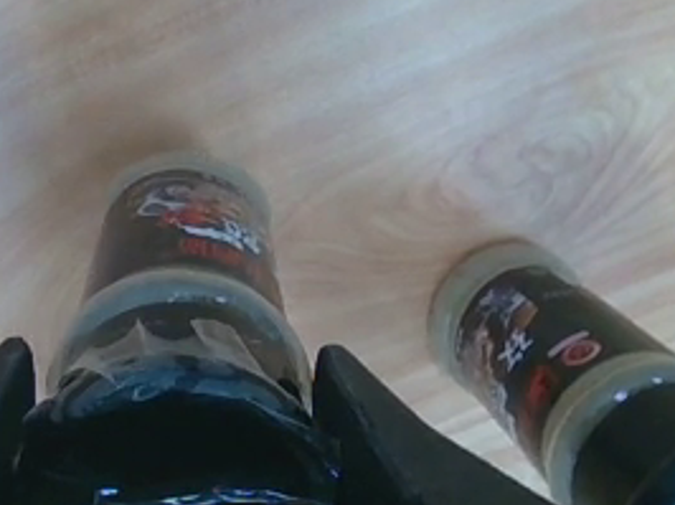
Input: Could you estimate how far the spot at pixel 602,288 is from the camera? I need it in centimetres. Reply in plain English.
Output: Maybe 27.1 cm.
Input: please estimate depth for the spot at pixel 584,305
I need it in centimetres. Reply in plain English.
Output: The depth is 22.3 cm.
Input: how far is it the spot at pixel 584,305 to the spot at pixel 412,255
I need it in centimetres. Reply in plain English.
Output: Somewhere around 4.8 cm.
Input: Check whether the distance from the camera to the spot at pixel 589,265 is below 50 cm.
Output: yes
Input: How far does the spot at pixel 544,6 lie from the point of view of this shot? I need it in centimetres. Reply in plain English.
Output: 24.3 cm, roughly.
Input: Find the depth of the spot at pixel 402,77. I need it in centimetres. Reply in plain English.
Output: Maybe 24.0 cm.
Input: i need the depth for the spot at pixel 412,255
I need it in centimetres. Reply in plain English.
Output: About 25.5 cm.
